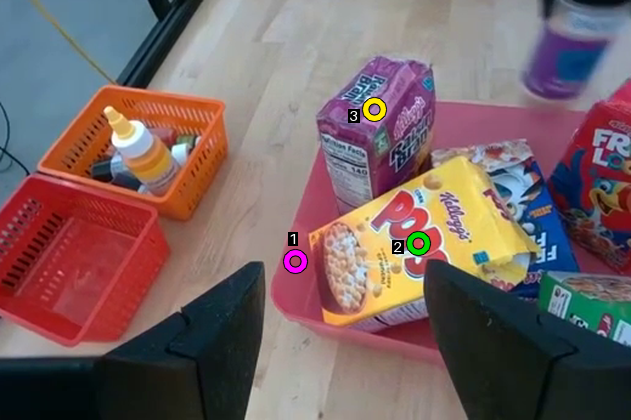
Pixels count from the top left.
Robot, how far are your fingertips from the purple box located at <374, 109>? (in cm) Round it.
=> 15
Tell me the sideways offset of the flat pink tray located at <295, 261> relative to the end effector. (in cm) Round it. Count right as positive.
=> -2
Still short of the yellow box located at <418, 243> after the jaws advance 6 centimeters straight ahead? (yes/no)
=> yes
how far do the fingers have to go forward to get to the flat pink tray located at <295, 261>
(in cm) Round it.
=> 15
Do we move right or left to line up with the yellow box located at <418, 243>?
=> right
